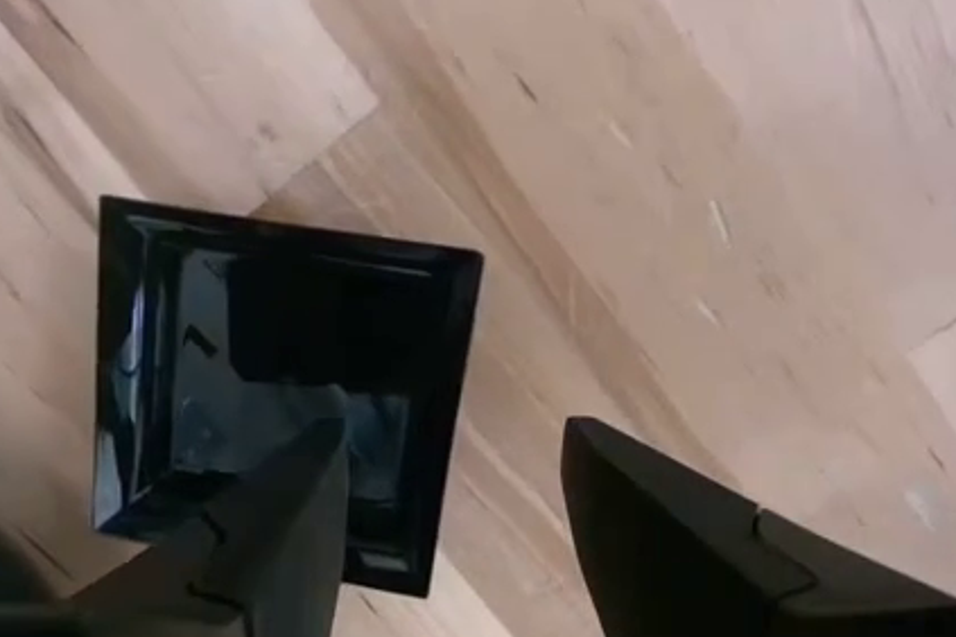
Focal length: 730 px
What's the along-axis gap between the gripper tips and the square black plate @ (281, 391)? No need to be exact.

2 cm more.

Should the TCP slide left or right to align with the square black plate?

My answer: left.

